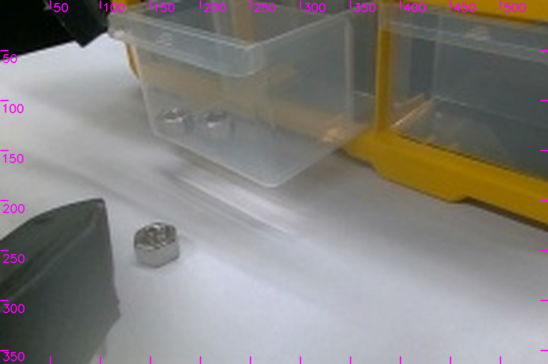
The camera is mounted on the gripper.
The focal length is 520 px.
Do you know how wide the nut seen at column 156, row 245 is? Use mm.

Roughly 21 millimetres.

